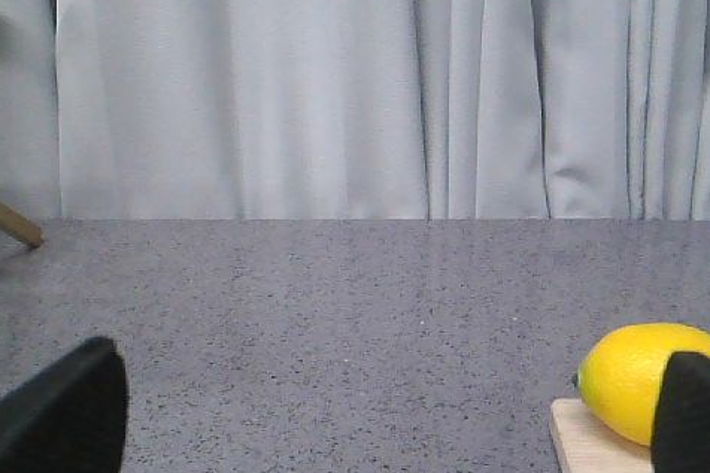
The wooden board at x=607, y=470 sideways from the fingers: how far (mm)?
About 114 mm to the right, I think.
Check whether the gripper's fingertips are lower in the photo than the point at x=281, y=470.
No.
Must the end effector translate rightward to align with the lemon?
Yes.
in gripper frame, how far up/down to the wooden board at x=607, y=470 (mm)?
It's 206 mm down in the gripper's frame.
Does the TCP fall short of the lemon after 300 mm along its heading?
No.
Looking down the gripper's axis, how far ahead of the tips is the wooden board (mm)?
About 216 mm.
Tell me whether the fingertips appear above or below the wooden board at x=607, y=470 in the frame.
In the frame, the fingertips are above the wooden board at x=607, y=470.
